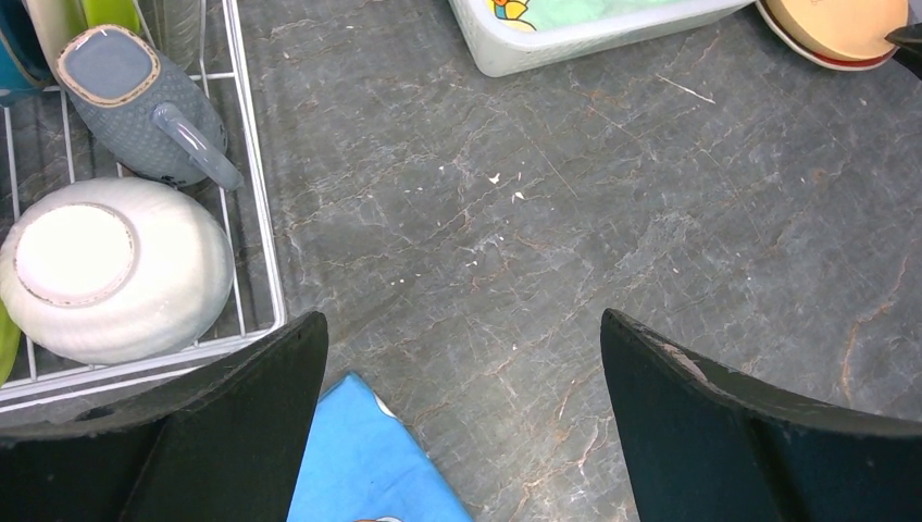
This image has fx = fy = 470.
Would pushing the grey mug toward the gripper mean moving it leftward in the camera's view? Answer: No.
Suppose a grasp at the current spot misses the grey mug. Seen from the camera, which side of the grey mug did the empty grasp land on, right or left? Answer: Right.
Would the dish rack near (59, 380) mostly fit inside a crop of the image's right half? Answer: No.
